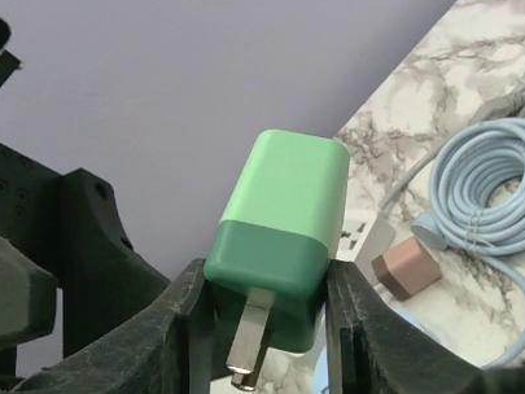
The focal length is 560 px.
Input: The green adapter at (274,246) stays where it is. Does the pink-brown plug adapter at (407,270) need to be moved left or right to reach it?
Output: Left
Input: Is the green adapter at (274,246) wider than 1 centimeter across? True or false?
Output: True
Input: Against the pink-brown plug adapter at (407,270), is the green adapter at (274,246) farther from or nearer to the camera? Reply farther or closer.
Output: Closer
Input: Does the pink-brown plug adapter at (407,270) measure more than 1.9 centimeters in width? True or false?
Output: True
